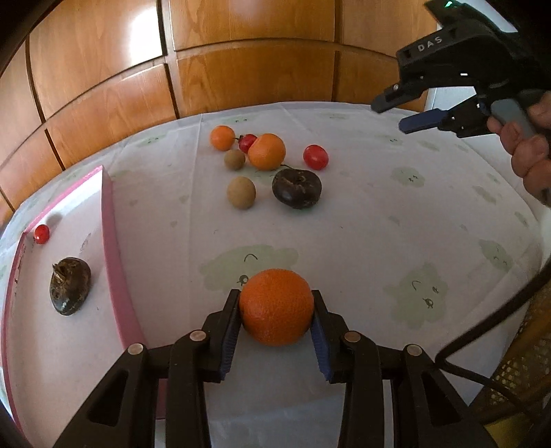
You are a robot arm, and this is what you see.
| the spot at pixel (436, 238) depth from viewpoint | 16 cm |
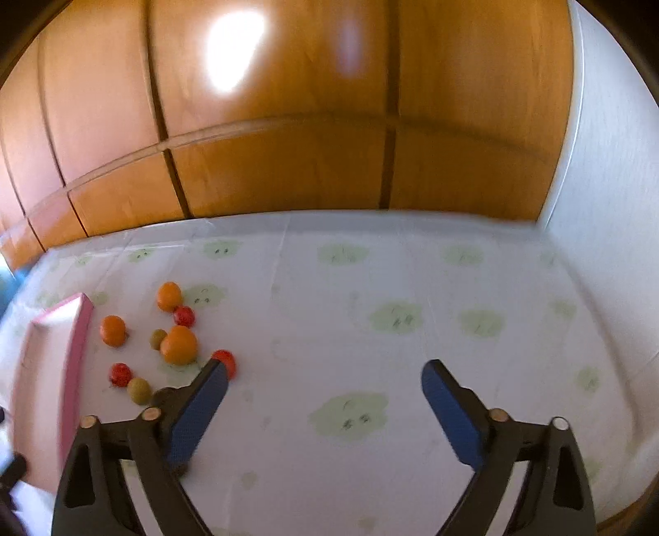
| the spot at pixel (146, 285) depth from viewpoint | 30 cm |
